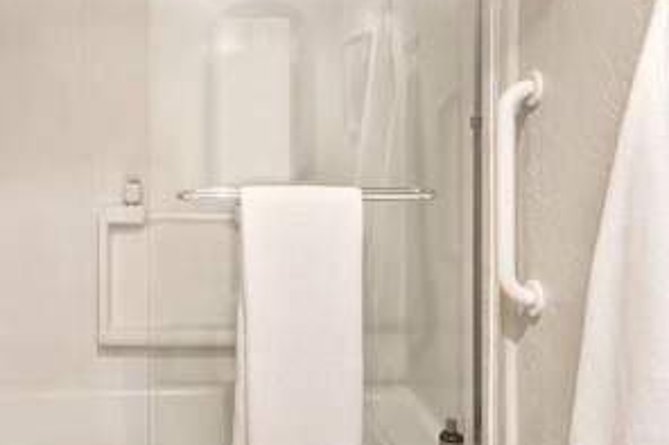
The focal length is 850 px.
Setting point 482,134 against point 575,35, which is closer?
point 575,35

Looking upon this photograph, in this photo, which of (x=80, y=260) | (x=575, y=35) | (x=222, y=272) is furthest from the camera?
(x=80, y=260)

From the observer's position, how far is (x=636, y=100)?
4.36 feet

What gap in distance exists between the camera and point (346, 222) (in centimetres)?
198

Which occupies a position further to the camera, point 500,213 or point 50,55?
point 50,55

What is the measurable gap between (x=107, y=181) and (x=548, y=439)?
1250 mm

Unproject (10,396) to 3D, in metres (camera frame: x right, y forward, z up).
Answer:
(-0.92, 2.28, -0.49)

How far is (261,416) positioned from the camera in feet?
6.36

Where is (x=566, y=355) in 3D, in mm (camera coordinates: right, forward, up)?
(450, 1771, -266)

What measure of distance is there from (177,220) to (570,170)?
2.90ft

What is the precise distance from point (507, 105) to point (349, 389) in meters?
0.72

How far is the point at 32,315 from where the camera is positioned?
2523 millimetres

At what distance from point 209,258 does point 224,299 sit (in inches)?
4.2

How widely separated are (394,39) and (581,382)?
38.9 inches

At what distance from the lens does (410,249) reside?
210 cm

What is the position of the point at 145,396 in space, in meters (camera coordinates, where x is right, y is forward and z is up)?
(-0.47, 2.05, -0.43)

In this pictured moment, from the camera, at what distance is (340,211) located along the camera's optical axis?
6.48ft

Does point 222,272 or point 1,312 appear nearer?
point 222,272

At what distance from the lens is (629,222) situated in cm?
132

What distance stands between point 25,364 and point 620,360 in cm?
173

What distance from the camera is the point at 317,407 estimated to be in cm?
196

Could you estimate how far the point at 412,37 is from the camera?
2074mm

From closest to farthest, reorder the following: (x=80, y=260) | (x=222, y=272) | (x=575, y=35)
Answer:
1. (x=575, y=35)
2. (x=222, y=272)
3. (x=80, y=260)
